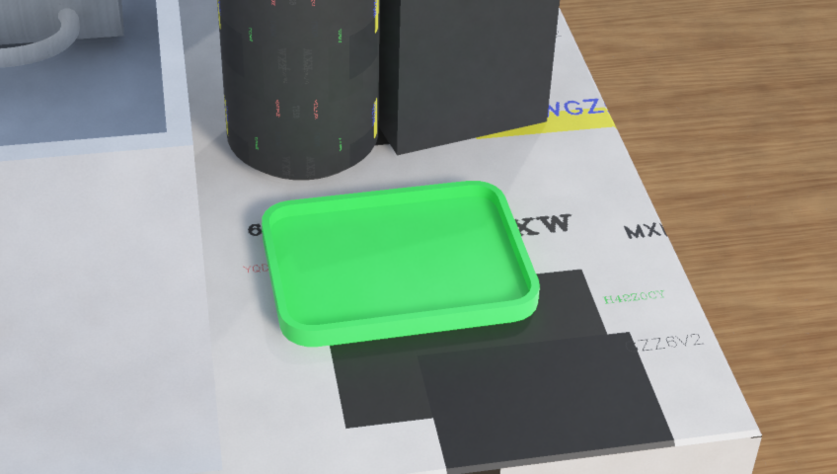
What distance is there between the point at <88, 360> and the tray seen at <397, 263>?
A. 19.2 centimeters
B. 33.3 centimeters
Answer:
A
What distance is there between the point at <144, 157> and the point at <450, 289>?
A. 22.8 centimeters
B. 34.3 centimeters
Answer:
A
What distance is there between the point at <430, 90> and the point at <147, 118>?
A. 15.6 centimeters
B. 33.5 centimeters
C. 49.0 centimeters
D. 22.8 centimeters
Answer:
A
